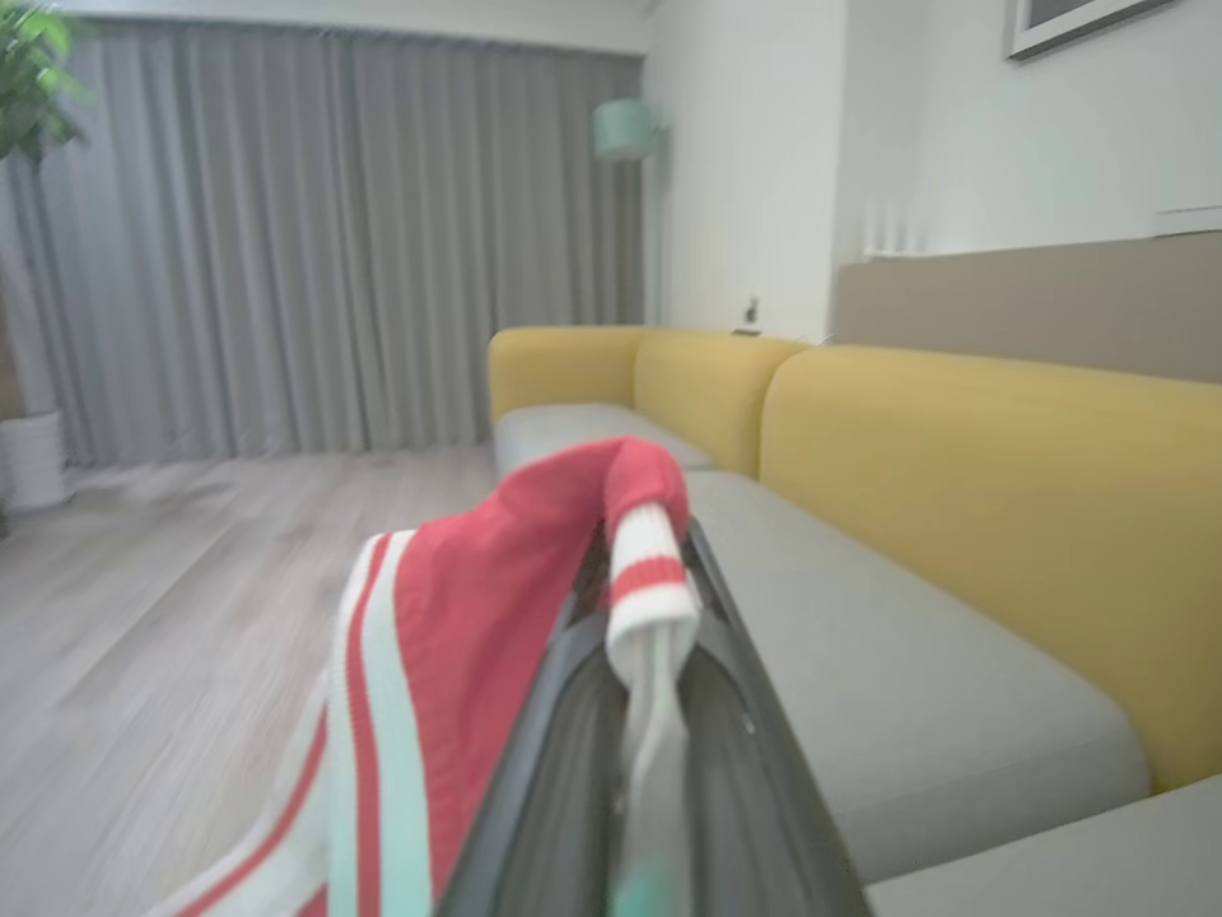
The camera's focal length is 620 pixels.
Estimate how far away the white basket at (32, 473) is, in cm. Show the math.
Actual span ~ 36.6 cm
Edge pixels: (25, 418), (38, 509)
Apparent span = sqrt((38 - 25)**2 + (509 - 418)**2) = 92 px
Depth = focal length * actual span / apparent span = 620 * 36.6 / 92 = 246.7 cm
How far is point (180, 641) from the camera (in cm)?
149.6
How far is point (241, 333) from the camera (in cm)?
315.0
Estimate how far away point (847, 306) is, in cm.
178.4
